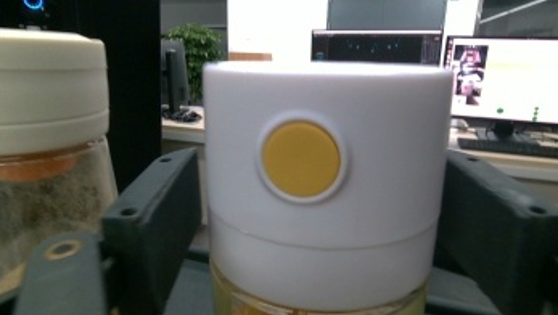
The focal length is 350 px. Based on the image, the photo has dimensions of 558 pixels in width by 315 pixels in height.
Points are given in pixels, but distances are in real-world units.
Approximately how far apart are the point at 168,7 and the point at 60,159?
168.96 inches

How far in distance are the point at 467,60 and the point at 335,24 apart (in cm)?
180.4

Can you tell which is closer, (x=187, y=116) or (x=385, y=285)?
(x=385, y=285)

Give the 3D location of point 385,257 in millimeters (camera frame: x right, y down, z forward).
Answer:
(20, 19, 66)

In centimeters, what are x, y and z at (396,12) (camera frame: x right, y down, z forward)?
(97.8, -121.3, 286.2)

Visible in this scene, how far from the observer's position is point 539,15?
8.449 ft

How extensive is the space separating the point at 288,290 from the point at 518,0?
3.365 metres

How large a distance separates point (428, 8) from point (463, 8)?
0.264 meters

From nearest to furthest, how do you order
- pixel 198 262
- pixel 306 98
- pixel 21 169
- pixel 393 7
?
pixel 306 98 → pixel 21 169 → pixel 198 262 → pixel 393 7

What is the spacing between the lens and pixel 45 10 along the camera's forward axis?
48.95 inches

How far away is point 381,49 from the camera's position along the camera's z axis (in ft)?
5.324

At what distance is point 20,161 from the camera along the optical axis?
0.400 ft

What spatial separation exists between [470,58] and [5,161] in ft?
5.538

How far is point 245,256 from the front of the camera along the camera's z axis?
0.225 feet

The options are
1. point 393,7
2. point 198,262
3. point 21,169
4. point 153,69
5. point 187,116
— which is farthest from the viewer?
point 393,7

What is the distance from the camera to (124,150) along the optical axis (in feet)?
4.515

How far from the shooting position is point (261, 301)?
0.070m

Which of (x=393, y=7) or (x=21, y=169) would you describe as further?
(x=393, y=7)

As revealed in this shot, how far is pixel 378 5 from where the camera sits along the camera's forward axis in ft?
9.540

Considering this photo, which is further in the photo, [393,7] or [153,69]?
[393,7]

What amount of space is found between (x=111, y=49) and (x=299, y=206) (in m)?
1.489

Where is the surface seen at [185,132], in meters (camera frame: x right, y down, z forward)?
(-0.426, -0.115, 1.608)

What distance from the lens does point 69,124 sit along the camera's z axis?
0.127 metres
